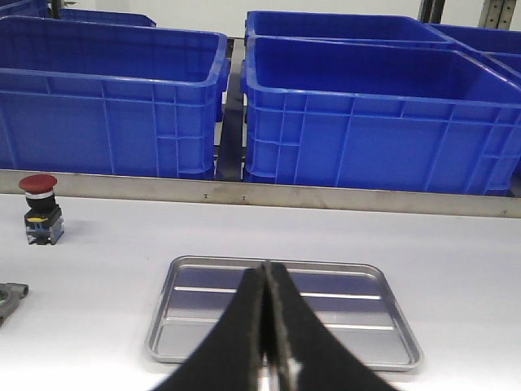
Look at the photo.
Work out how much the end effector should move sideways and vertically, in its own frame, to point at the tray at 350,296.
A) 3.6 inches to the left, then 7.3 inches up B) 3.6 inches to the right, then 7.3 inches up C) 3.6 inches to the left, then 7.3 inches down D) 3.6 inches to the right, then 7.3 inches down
D) 3.6 inches to the right, then 7.3 inches down
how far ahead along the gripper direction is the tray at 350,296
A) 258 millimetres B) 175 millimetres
A) 258 millimetres
